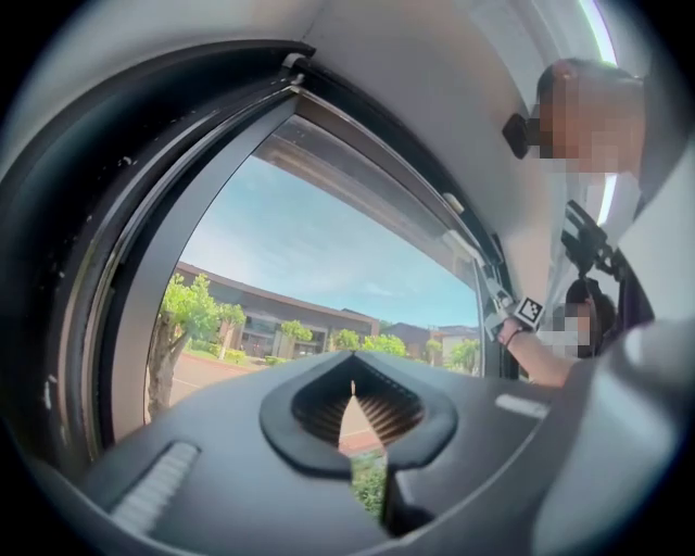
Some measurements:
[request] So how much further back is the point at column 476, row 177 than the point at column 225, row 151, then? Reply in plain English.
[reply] Roughly 21.6cm farther from the camera.
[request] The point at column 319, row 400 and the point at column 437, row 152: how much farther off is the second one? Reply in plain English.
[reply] The gap is 26.7cm.
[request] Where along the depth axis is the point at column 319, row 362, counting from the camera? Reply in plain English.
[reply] Depth: 8.5cm.
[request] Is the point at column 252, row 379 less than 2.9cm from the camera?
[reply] no
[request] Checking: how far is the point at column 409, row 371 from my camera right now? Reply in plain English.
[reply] Roughly 7.4cm from the viewpoint.
